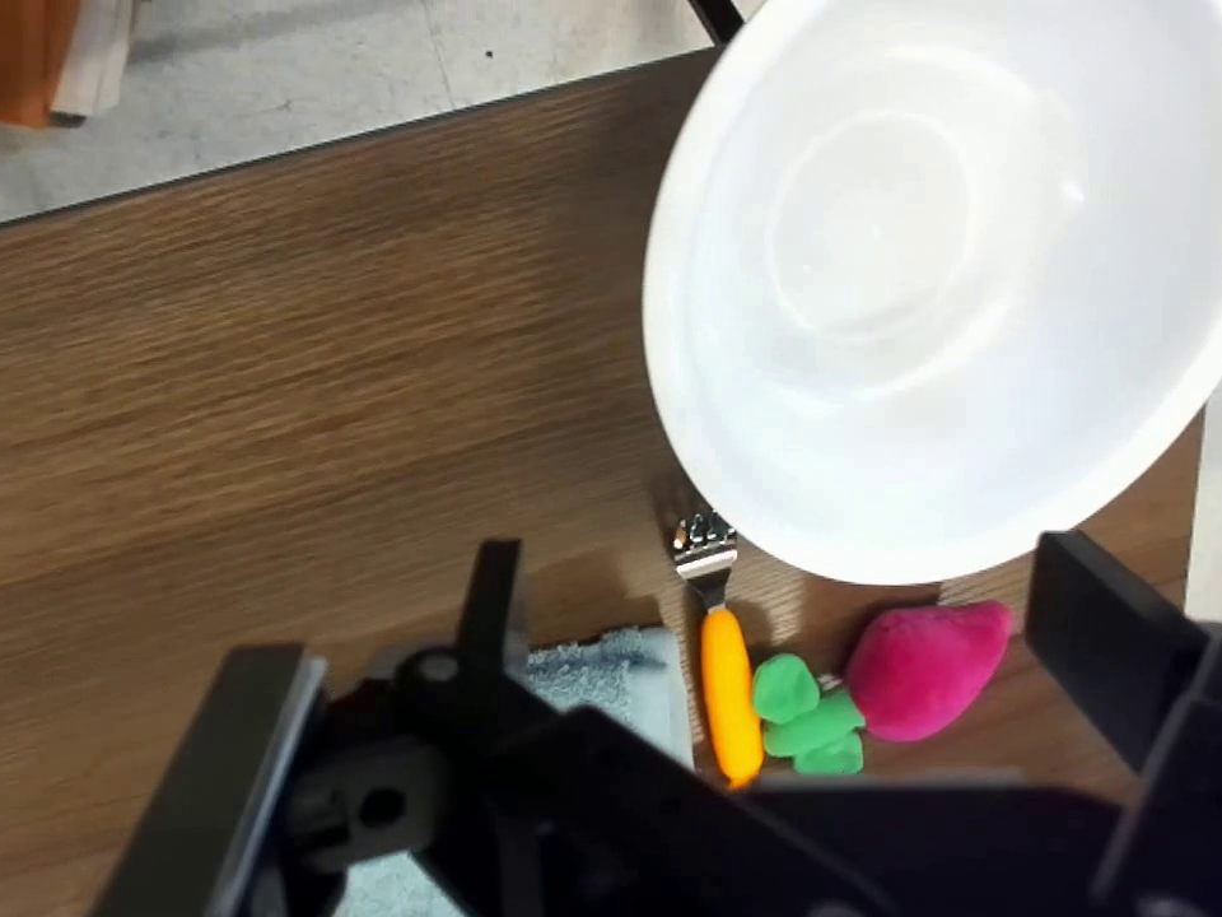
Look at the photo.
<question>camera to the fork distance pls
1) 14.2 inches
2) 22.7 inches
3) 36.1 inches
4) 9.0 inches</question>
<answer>1) 14.2 inches</answer>
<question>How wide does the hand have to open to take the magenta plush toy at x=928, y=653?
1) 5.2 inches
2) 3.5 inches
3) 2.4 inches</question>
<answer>3) 2.4 inches</answer>
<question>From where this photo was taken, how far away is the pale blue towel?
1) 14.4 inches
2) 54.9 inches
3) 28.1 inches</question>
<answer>1) 14.4 inches</answer>
